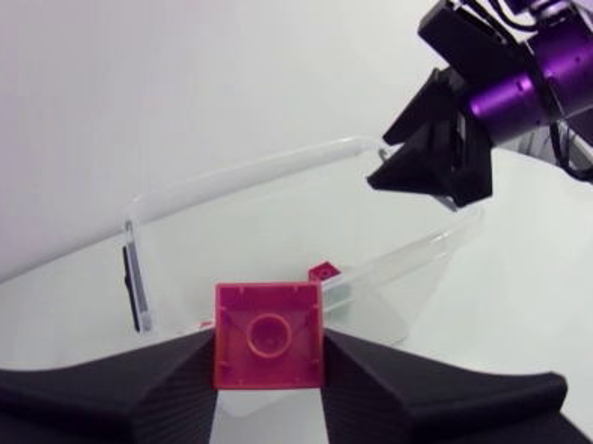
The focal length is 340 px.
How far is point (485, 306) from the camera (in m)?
0.379
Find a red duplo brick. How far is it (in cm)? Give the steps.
Pixel: (271, 334)
Edges: (214, 331), (322, 331)
Size in the image = 322 - 214 = 108 px
Real size ≈ 3.2 cm
Distance from the camera = focal length × real size / size in the image = 340 × 3.2 / 108 = 10.1 cm
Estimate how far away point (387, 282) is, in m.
0.216
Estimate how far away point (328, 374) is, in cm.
9.0
